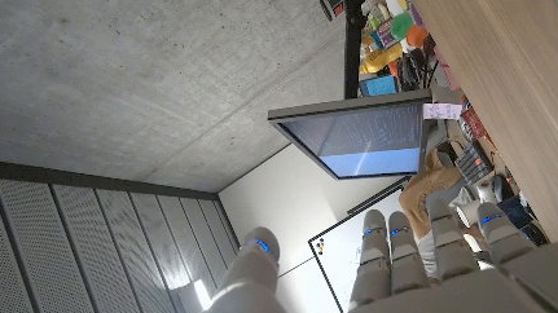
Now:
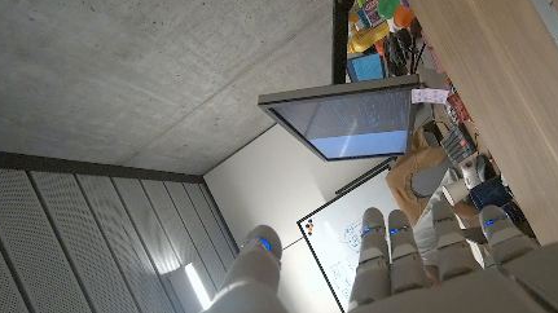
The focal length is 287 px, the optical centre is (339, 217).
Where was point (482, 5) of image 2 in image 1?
[497, 8]
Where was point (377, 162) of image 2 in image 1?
[390, 182]
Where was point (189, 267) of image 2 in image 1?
[199, 283]
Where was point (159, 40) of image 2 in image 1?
[180, 62]
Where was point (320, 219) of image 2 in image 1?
[331, 238]
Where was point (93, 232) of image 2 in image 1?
[108, 245]
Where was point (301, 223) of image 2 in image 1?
[311, 242]
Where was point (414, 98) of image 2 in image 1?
[427, 114]
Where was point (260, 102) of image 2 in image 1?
[270, 117]
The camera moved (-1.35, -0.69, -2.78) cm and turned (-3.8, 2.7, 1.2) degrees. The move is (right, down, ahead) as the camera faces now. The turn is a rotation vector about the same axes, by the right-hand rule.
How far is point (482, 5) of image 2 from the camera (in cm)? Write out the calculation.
Same point in image 1: (497, 8)
Lens distortion: small, but non-square pixels can throw off triangulation
Depth by eye ≈ 32.4 cm
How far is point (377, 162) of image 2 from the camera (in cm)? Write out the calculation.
Same point in image 1: (390, 182)
Lens distortion: small
With the camera's turn undone = (390, 182) rotated by (3.8, -2.7, -1.2) degrees = (376, 162)
Parallax in x = 376 - 377 = -1 px, too small to triangulate
Depth by eye ≈ 235.2 cm
